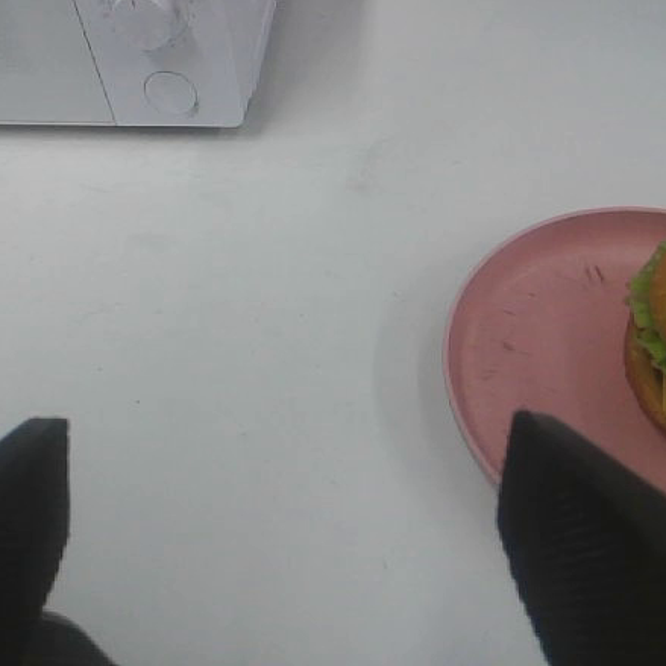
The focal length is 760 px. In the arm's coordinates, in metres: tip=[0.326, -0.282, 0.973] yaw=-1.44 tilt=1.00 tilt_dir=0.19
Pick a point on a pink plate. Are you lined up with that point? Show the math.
Pink plate: at (543, 333)
Where the gripper would land if lowered straight down: below the image
Offset right in the image ≈ 0.122 m
Offset up in the image ≈ 0.167 m
Image right, in the arm's axes = (cos(yaw), sin(yaw)) = (cos(-1.44), sin(-1.44)) = (0.130, -0.991)
Image up, in the arm's axes = (-sin(yaw), cos(yaw)) = (0.991, 0.130)
Move = offset right × image right + offset up × image up = 0.122 × (0.130, -0.991) + 0.167 × (0.991, 0.130) = (0.181, -0.099) m
New position = tip + move = (0.326, -0.282) + (0.181, -0.099) = (0.507, -0.381) m
Length of the move = √(0.181² + (-0.099)²) = 0.206 m
Lined up (within 0.02 m)? 0.206 ≥ 0.02, so no
